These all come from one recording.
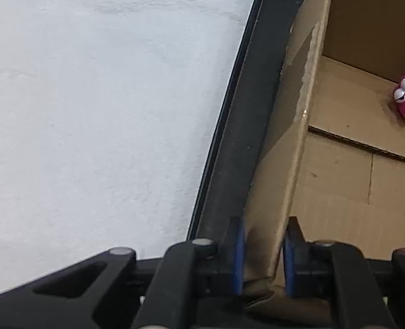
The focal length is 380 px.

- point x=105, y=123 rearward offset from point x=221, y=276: 14.3 cm
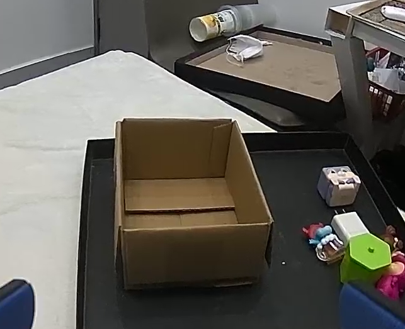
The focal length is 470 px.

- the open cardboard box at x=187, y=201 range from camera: 57.8 cm
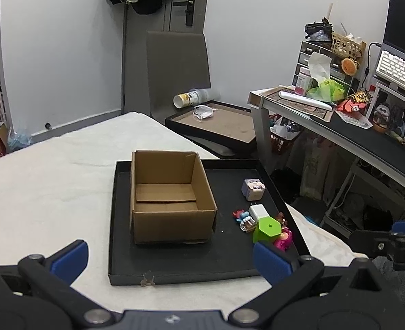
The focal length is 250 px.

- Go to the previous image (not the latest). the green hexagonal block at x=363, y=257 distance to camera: 47.9 cm
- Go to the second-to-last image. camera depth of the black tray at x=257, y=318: 46.0 cm
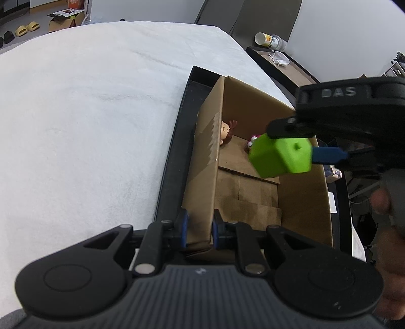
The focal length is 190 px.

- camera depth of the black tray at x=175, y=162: 23.8 cm
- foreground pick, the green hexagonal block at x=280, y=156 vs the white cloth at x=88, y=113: the green hexagonal block
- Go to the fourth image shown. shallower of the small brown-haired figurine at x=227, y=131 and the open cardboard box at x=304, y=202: the open cardboard box
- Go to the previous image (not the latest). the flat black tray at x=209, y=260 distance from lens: 45.1 cm
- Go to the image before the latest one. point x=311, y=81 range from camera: 68.5 cm
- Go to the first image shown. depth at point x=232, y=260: 10.3 cm
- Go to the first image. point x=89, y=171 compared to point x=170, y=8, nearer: point x=89, y=171
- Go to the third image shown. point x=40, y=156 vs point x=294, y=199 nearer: point x=40, y=156
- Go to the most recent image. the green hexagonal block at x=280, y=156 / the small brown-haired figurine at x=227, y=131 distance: 10.8 cm
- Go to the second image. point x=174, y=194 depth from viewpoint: 58.8 cm
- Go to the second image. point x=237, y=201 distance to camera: 56.1 cm
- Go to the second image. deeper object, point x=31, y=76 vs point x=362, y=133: point x=31, y=76
